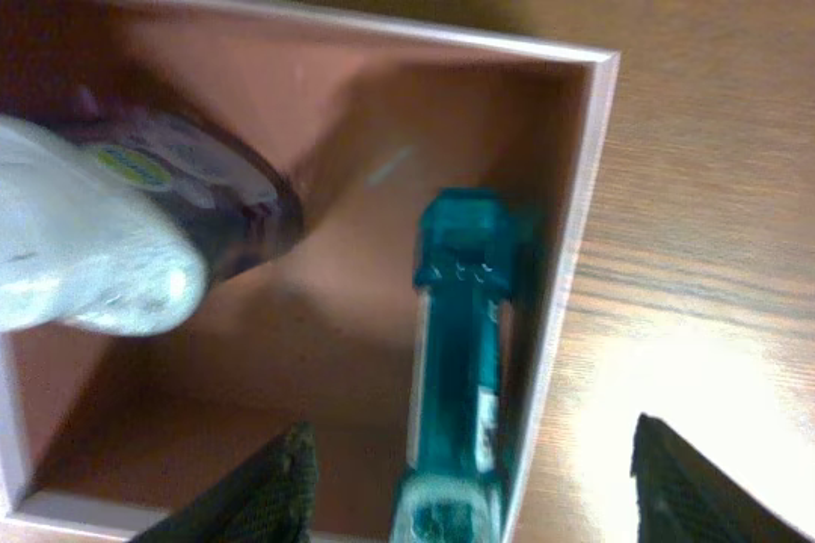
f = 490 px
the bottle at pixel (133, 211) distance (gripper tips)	112 mm.
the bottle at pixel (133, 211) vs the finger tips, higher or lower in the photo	Higher.
